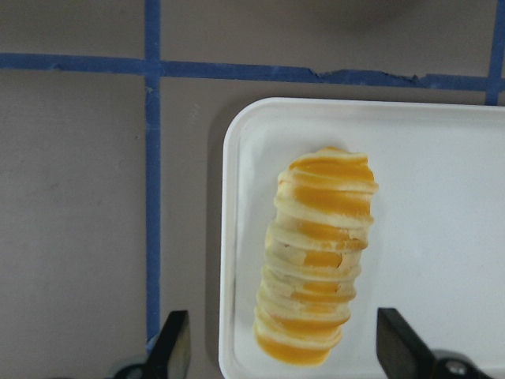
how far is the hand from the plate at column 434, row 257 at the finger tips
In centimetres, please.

around 17.3 centimeters

